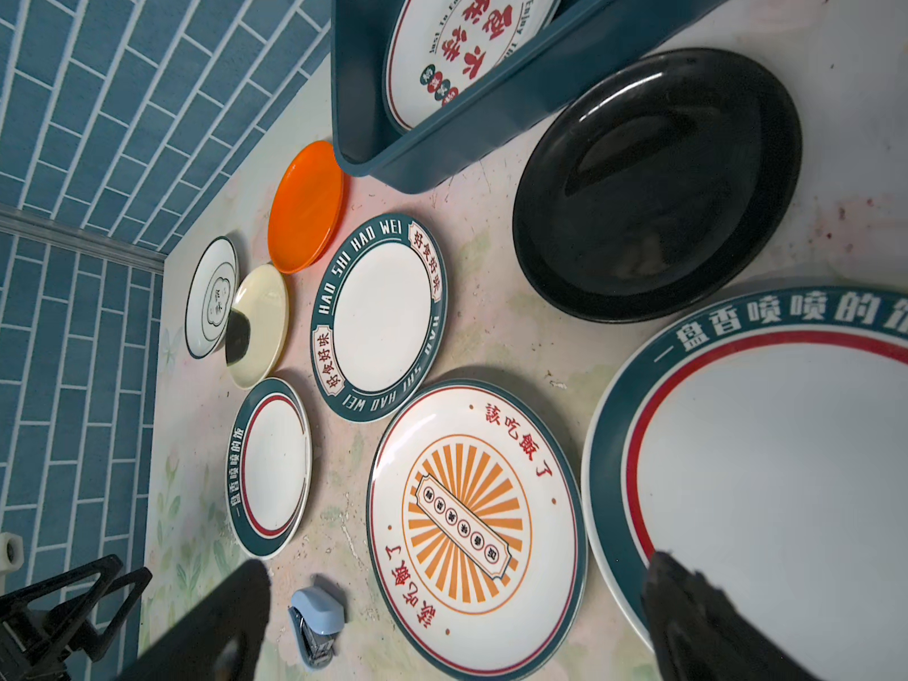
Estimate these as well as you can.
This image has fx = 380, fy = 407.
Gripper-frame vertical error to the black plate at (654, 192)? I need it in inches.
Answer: 2.6 up
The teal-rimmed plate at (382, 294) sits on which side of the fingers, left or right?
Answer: left
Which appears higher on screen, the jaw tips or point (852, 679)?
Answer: the jaw tips
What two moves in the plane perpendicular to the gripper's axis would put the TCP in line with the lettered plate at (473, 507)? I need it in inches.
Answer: 0.7 right and 4.9 down
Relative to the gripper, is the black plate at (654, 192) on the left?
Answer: no
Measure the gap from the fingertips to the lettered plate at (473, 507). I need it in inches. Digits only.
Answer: 7.3
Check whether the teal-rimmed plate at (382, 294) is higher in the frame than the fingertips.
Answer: yes
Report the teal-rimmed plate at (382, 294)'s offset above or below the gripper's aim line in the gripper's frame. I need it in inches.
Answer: 1.1 down
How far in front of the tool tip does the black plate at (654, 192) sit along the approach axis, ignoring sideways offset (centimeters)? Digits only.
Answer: 17.9
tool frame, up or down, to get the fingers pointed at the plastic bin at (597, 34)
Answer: up
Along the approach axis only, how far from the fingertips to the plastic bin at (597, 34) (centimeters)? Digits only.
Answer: 21.7
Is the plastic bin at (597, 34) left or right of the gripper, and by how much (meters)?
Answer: 0.090 right
